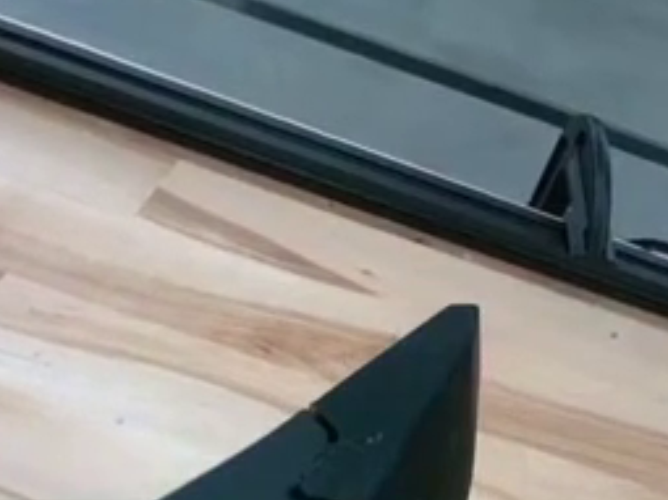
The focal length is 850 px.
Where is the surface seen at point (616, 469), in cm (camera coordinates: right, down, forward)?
(11.4, 9.0, 33.4)

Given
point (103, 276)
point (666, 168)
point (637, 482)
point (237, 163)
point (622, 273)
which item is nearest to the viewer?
point (637, 482)

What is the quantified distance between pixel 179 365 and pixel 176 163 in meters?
0.110

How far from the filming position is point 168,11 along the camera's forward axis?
1992 mm

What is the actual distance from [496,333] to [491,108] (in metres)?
1.662

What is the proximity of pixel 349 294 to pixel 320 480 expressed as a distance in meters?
0.310

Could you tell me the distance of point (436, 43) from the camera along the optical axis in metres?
2.104

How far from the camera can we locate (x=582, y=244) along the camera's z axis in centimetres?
39.0

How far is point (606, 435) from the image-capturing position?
345 mm

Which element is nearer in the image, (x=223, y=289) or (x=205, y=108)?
(x=223, y=289)

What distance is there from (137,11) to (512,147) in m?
0.869

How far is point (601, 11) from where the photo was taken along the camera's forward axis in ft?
7.904

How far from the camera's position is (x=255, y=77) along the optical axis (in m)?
1.881

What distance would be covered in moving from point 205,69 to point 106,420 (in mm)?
1620

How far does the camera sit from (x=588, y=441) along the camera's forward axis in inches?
13.46

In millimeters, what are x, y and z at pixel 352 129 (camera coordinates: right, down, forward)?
(44, -254, 1817)

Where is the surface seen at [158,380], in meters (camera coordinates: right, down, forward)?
(-0.060, 0.047, 0.333)

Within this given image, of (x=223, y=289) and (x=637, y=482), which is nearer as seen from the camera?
(x=637, y=482)

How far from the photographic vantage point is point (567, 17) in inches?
92.22

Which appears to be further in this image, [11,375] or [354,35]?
[354,35]

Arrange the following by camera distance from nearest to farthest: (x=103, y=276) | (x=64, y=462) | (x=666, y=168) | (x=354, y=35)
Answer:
(x=64, y=462)
(x=103, y=276)
(x=666, y=168)
(x=354, y=35)

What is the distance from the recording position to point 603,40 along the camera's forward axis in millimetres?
2290

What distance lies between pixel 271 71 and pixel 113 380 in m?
1.634
